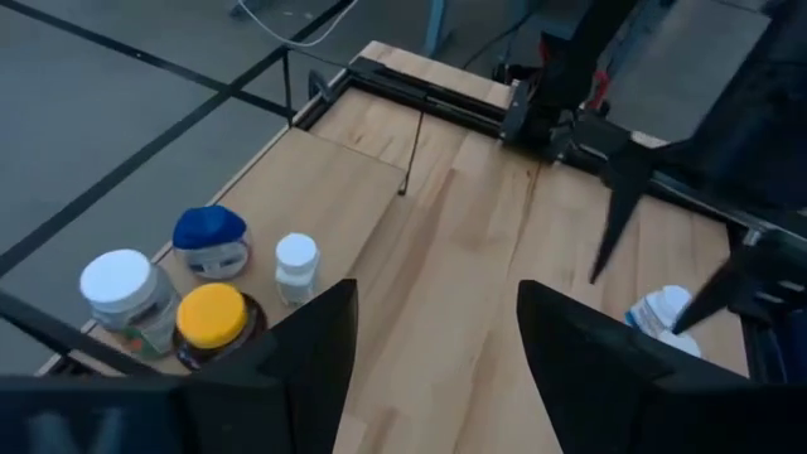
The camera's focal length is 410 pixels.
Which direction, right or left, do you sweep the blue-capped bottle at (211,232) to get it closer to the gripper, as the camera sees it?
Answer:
right
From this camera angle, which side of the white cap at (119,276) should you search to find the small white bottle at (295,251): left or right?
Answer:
right
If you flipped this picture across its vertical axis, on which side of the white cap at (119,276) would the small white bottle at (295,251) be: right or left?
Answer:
left
